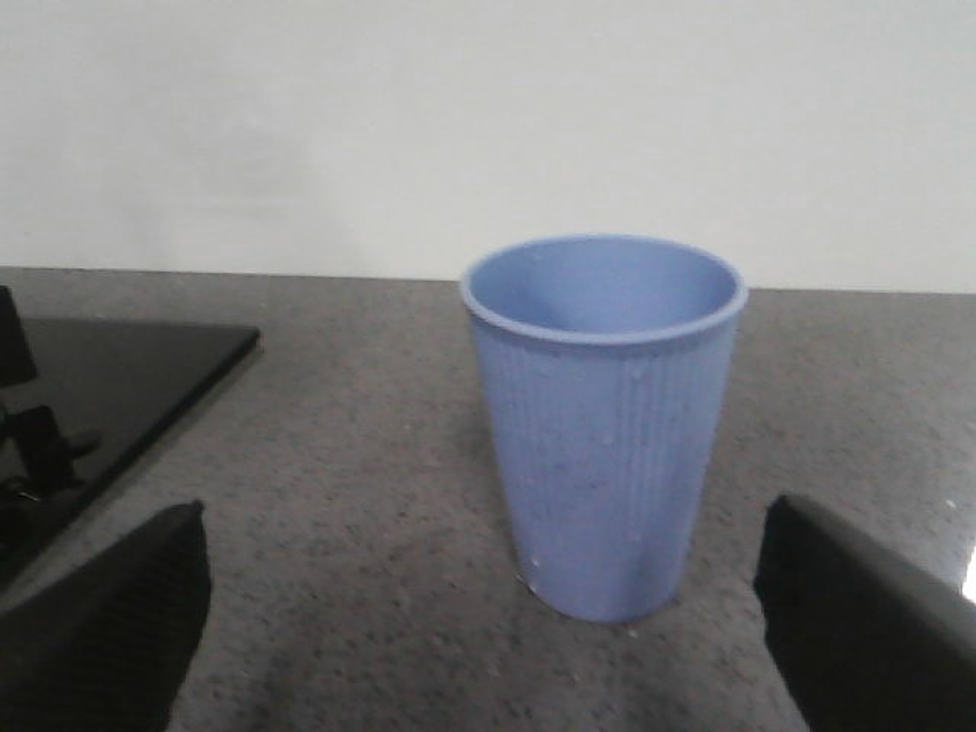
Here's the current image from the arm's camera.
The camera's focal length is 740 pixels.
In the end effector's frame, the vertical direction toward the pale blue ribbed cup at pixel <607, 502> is down.
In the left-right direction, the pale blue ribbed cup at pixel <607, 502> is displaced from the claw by 33 mm right.
